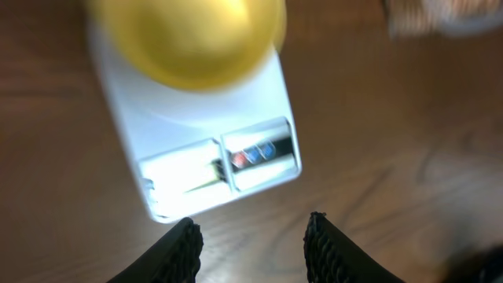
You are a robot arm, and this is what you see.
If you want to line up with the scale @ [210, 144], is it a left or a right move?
Left
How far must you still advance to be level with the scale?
0.133 meters
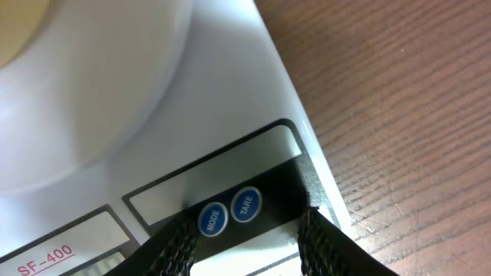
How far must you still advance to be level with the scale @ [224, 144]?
0.008 meters
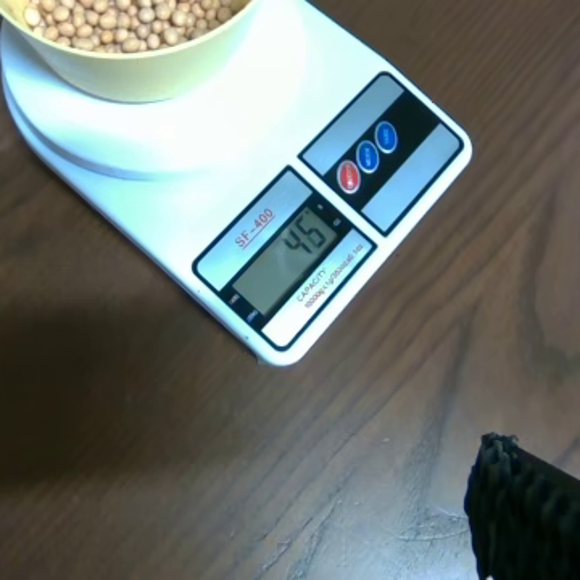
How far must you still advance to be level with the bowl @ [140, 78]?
0.156 meters
